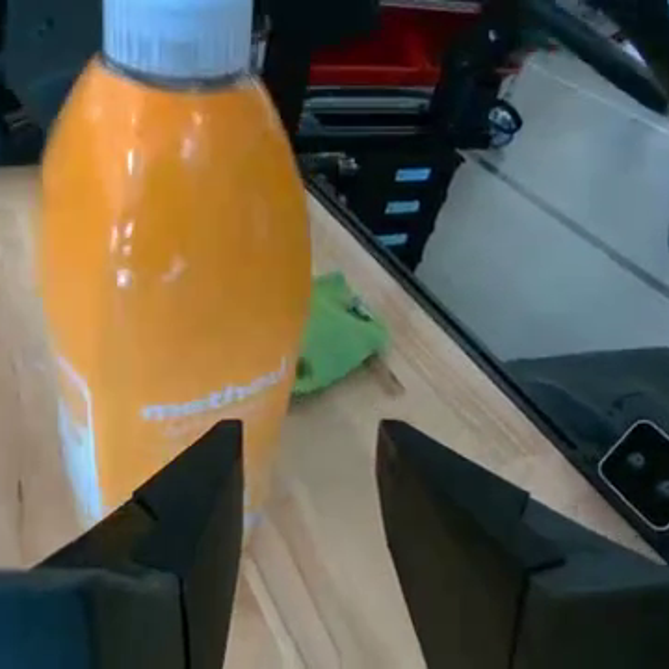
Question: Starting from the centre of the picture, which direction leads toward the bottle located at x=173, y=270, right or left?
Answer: left

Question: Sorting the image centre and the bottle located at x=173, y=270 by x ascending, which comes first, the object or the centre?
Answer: the object

